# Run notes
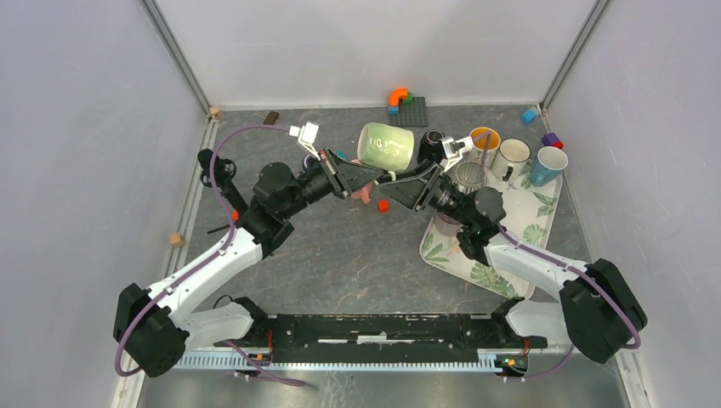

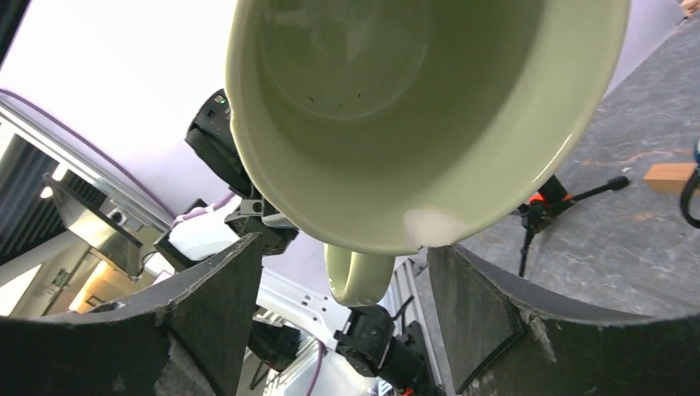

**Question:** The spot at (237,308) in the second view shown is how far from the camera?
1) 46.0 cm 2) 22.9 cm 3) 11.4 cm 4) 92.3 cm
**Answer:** 3

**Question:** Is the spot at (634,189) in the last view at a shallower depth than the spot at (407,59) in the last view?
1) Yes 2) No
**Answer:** 2

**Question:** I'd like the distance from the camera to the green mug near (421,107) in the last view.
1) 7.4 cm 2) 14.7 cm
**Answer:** 2

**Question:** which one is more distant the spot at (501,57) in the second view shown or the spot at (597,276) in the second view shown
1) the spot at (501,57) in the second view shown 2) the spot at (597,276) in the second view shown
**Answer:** 2

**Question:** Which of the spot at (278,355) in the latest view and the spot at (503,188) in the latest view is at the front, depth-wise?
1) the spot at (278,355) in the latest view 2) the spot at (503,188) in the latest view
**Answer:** 2

